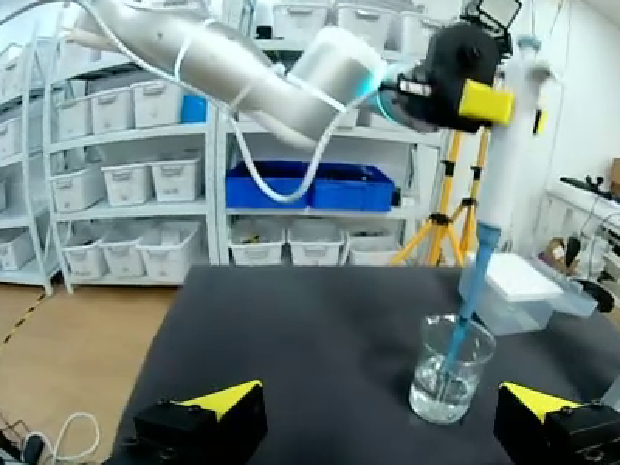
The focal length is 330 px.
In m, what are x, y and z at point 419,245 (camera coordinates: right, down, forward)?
(0.652, 0.073, 1.885)

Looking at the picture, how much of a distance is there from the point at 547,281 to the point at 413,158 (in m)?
1.813

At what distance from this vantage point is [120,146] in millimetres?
1975

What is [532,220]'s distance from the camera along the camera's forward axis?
90.02 inches

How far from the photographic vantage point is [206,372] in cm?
30.5

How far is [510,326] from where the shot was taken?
0.355 meters

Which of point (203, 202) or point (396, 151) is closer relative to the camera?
point (203, 202)

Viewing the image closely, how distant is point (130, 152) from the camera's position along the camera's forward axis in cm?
199.1

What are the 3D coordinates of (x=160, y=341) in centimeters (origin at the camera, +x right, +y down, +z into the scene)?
(-18.4, 12.0, 34.6)

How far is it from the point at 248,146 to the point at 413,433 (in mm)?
2050

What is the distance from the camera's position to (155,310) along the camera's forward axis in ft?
5.472

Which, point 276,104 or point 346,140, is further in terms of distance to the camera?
point 346,140

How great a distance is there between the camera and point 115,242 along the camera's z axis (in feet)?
5.621

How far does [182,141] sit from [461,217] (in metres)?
1.974

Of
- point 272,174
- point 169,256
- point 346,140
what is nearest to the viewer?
point 169,256

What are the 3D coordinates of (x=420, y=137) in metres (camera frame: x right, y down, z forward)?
(0.550, -0.507, 1.579)

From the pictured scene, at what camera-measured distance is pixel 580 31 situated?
1.697 metres

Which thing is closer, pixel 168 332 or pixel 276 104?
pixel 168 332

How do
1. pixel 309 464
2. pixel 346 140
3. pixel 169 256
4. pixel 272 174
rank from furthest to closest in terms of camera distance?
pixel 346 140, pixel 272 174, pixel 169 256, pixel 309 464

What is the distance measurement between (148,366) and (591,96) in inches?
131.20

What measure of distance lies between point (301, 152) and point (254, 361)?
6.280 feet

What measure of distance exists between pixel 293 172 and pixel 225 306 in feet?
5.149

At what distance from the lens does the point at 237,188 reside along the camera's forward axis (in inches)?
63.22
